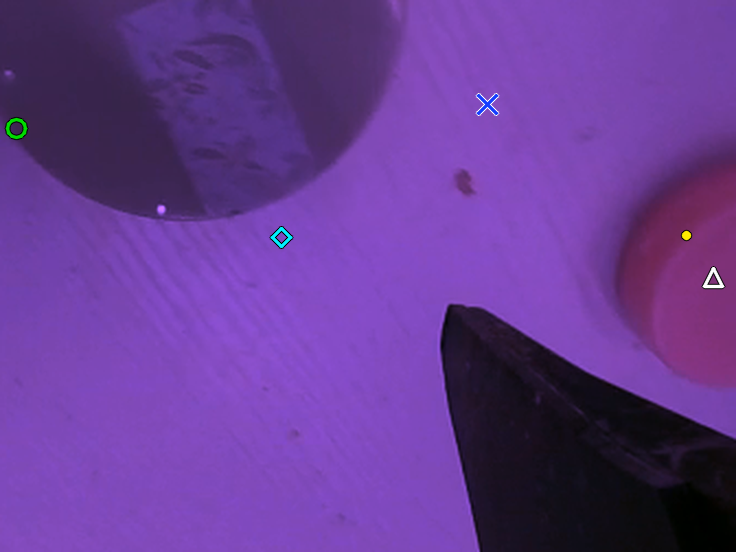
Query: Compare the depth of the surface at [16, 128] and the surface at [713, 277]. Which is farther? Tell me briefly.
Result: Farther: the surface at [713, 277]
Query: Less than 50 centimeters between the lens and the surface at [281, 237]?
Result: Yes.
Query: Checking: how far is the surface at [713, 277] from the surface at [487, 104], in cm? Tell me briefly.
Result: 6.7 centimeters or so.
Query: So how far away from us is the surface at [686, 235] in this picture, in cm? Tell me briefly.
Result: Somewhere near 20.4 centimeters.
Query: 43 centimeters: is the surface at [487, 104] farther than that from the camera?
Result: No.
